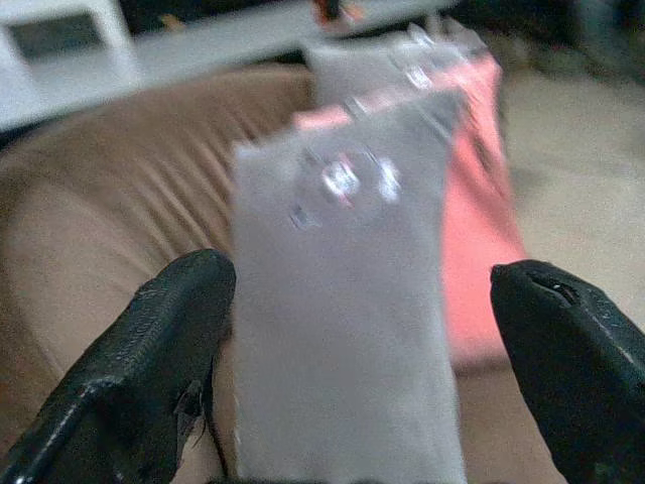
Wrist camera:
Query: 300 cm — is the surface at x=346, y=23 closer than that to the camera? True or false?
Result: True
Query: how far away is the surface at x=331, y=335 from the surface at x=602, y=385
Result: I get 32.7 cm.
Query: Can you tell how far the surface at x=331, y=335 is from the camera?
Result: Roughly 38.4 cm from the viewpoint.
